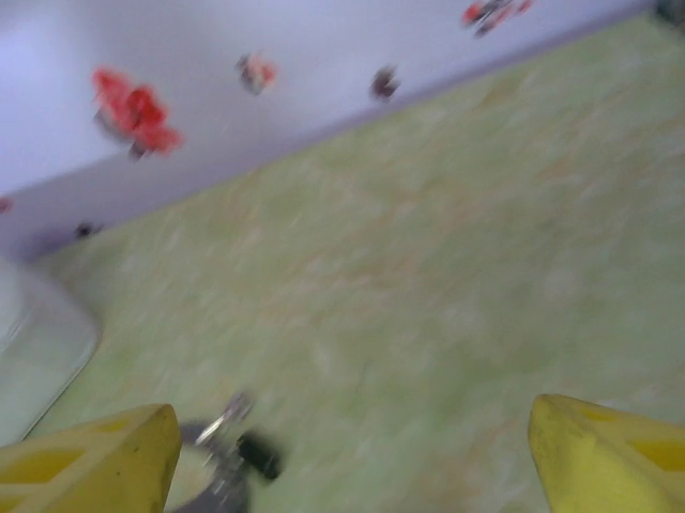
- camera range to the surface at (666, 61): 15.3 inches
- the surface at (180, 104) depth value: 19.0 inches
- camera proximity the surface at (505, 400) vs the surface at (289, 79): The surface at (505, 400)
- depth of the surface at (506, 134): 16.2 inches
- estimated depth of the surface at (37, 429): 16.8 inches
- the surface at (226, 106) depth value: 19.3 inches
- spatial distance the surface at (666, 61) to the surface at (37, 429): 28.3 inches
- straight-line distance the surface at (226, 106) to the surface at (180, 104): 2.1 inches
